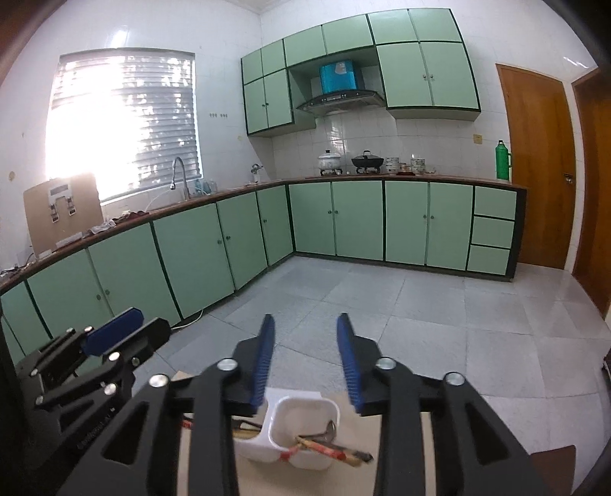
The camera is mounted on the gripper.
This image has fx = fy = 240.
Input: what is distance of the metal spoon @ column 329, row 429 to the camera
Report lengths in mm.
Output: 203 mm, roughly.
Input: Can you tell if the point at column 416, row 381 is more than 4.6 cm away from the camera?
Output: yes
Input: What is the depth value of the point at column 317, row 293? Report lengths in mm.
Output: I'd estimate 1704 mm.
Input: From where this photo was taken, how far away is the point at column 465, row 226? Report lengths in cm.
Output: Roughly 148.9 cm from the viewpoint.
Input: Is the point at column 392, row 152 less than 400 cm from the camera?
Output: yes
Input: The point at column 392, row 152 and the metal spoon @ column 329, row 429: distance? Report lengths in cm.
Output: ~238.5 cm
